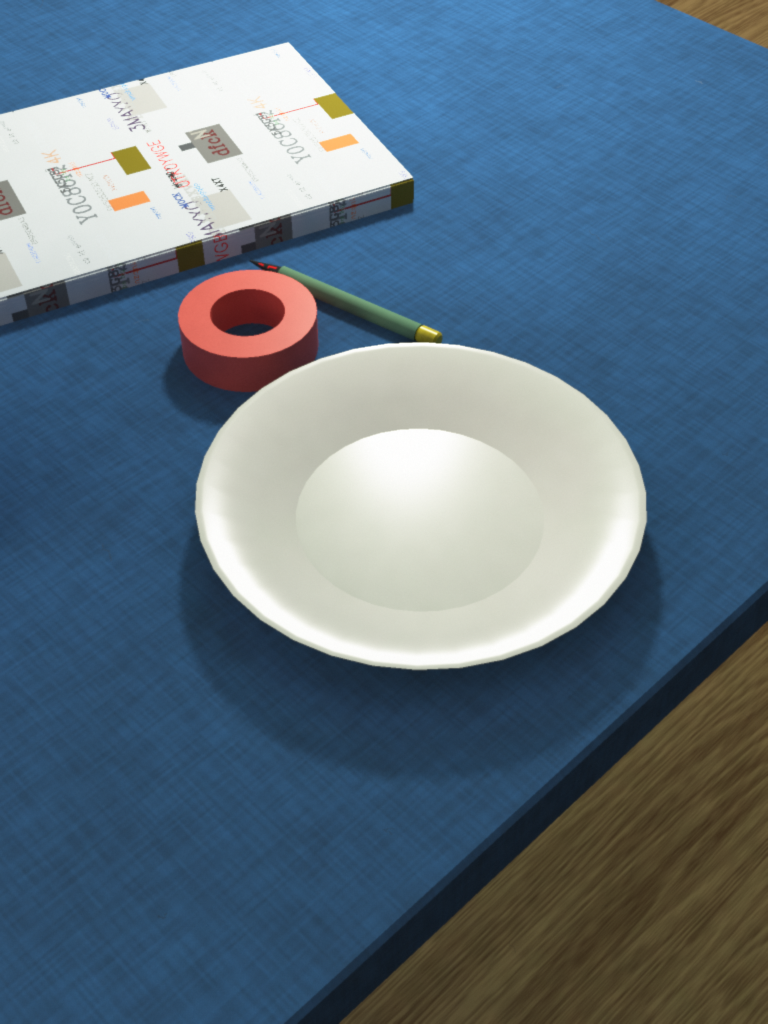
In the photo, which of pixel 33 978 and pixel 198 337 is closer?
pixel 33 978

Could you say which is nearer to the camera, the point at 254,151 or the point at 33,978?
the point at 33,978

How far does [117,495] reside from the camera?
0.543 metres

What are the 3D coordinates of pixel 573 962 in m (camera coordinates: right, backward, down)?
(0.162, -1.188, 0.386)

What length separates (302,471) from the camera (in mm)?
544

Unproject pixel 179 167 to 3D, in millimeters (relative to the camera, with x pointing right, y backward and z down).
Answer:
(-99, -674, -168)

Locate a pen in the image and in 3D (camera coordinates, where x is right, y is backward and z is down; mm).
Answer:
(359, 306), at (-11, -612, -91)

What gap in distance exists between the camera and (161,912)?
0.423 m

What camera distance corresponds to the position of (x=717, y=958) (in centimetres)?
119.0

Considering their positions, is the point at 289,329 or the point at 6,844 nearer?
the point at 6,844

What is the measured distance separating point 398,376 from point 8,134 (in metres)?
0.267

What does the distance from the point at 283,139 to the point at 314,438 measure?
0.689ft

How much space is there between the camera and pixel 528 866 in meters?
1.250

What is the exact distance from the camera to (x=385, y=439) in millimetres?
558

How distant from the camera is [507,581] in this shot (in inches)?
19.95

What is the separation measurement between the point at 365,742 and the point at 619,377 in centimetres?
21.2

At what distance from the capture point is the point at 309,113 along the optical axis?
0.708m

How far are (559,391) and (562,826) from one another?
2.631ft
